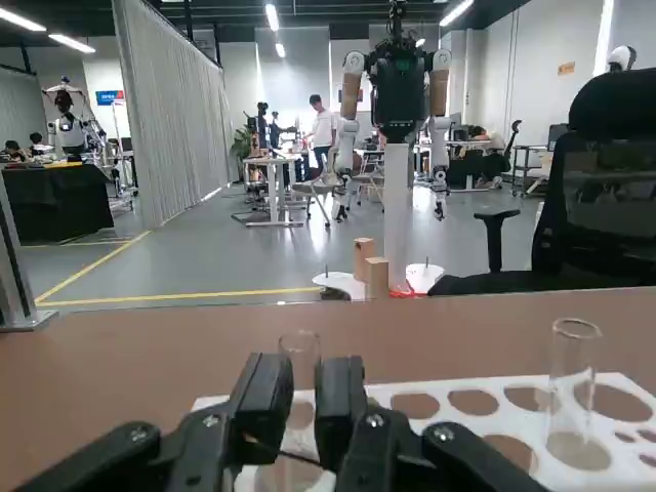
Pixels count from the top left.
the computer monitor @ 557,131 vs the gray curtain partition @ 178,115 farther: gray curtain partition
